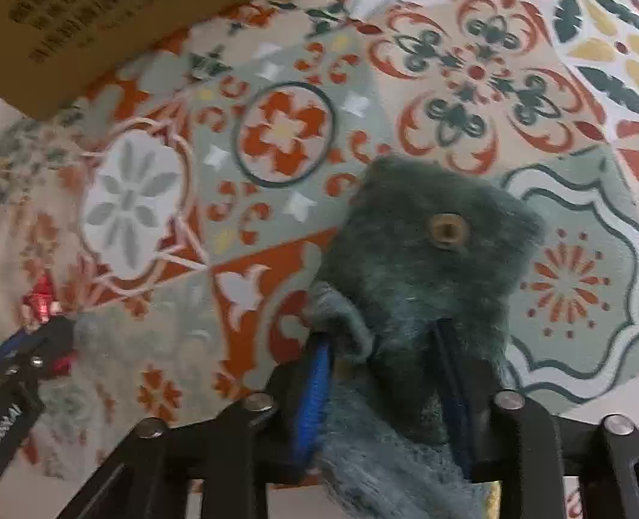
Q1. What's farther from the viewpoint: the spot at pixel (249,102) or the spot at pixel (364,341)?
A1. Farther: the spot at pixel (249,102)

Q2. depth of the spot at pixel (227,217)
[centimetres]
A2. 15.9 centimeters, roughly.

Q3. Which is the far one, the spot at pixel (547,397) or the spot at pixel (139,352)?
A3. The spot at pixel (139,352) lies farther out.

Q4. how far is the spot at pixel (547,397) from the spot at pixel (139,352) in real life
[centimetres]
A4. About 18.1 centimeters.

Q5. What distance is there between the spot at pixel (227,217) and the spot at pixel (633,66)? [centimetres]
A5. The distance is about 21.7 centimeters.

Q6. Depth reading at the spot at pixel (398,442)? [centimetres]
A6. Its depth is about 10.9 centimeters.

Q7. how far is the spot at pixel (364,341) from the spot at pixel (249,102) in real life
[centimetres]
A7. It comes to 12.4 centimeters.

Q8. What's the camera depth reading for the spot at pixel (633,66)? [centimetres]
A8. Somewhere near 11.9 centimeters.

